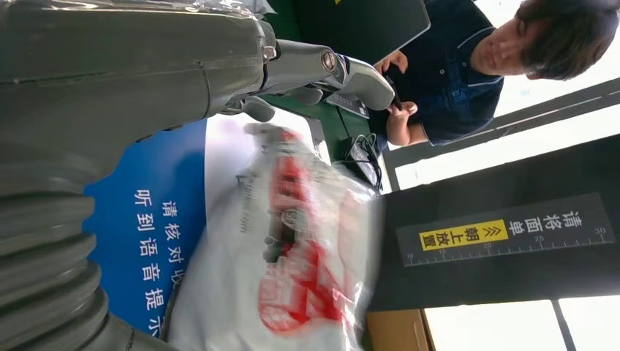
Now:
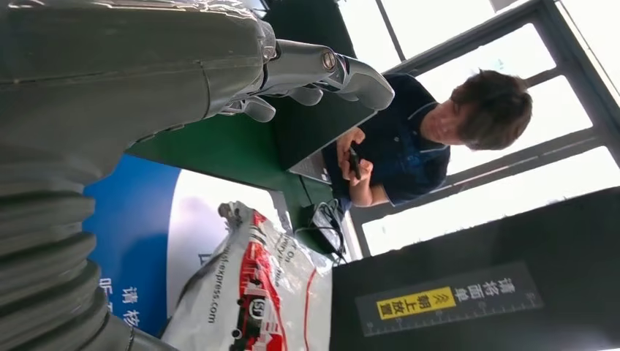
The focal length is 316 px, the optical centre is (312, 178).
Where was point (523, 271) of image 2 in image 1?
[595, 204]
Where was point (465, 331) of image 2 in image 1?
[516, 265]
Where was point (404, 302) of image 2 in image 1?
[450, 234]
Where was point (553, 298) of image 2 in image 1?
out of view
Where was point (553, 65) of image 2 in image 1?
out of view
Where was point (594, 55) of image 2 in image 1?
out of view
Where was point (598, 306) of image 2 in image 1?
out of view
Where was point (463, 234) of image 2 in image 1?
[525, 163]
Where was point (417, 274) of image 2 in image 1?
[466, 205]
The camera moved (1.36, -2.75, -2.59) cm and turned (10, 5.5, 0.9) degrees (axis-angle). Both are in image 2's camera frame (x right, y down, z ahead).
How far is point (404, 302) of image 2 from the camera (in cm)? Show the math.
In image 1: (450, 234)
Lens distortion: small
Corrected for the turn = (450, 234) rotated by (-10, -5.5, -0.9) degrees = (422, 288)
Parallax in x = 422 - 404 = 18 px
Pixels from centre = 422 - 312 = 110 px
Depth = (focal length * move right - pixels from centre * move ahead) / parallax = (316 * 1.36 - 110 * (-2.59)) / 18 = (429.76 - (-284.9)) / 18 = 714.66 / 18 = 39.7 cm
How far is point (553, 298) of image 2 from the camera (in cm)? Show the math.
In image 1: out of view, so can't triangulate
Depth: about 33.4 cm
